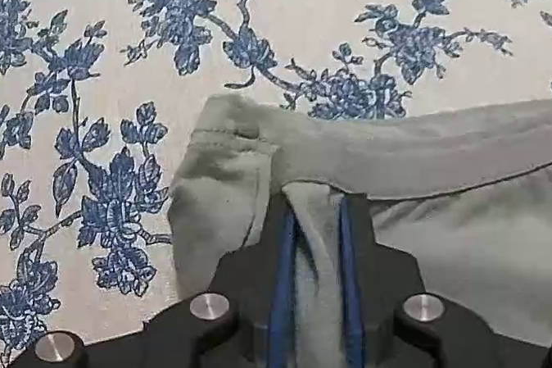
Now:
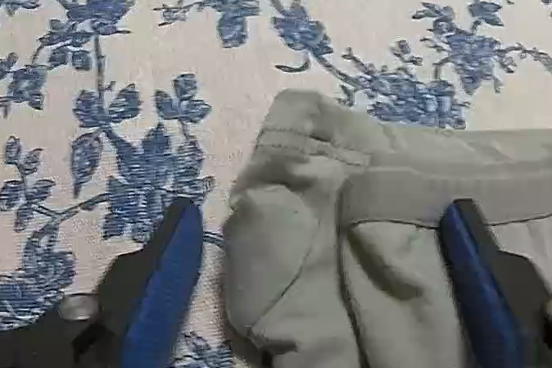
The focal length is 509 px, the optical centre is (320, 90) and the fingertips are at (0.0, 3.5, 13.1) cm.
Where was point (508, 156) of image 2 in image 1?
[439, 133]
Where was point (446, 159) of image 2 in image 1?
[373, 143]
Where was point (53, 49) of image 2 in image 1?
[38, 98]
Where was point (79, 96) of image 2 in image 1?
[59, 134]
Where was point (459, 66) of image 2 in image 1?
[401, 59]
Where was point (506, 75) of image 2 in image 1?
[450, 60]
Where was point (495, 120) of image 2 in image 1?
[436, 104]
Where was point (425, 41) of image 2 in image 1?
[367, 41]
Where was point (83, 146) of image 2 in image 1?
[62, 174]
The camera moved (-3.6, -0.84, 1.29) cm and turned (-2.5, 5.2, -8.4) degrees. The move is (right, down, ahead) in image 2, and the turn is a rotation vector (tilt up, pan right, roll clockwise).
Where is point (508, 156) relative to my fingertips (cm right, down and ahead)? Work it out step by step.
Same point in image 1: (439, 133)
Lens distortion: small
Corrected for the turn = (439, 133) rotated by (2.5, -5.2, 8.4) degrees = (385, 123)
Disparity in x = 385 - 508 = -123 px
Pixels from centre = 385 - 320 = 65 px
Depth = (focal length * move right - pixels from centre * move ahead) / disparity = (509 * (-3.6) - 65 * 1.29) / (-123) = (-1832.4 - 83.85) / (-123) = -1916.25 / (-123) = 15.6 cm
Right of the camera: about 6.1 cm
Down from the camera: about 2.1 cm
Offset = (right, down, depth) - fingertips = (6.1, 2.1, 15.6) - (0.0, 3.5, 13.1) = (6.1, -1.4, 2.5) cm
Is that point where the fingertips would close? no
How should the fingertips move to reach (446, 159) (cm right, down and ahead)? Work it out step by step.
Same point in image 1: (373, 143)
Lens distortion: small
Corrected for the turn = (373, 143) rotated by (2.5, -5.2, 8.4) degrees = (320, 124)
Disparity in x = 320 - 446 = -126 px
Pixels from centre = 320 - 320 = 0 px
Depth = (focal length * move right - pixels from centre * move ahead) / disparity = (509 * (-3.6) - 0 * 1.29) / (-126) = (-1832.4 - 0) / (-126) = -1832.4 / (-126) = 14.5 cm
Right of the camera = (x - centre x) * depth / focal length = (446 - 320) * 14.5 / 509 = 3.6 cm
Down from the camera = (y - centre y) * depth / focal length = (159 - 90) * 14.5 / 509 = 2.0 cm
Offset = (right, down, depth) - fingertips = (3.6, 2.0, 14.5) - (0.0, 3.5, 13.1) = (3.6, -1.5, 1.4) cm
Is that point where the fingertips would close? no
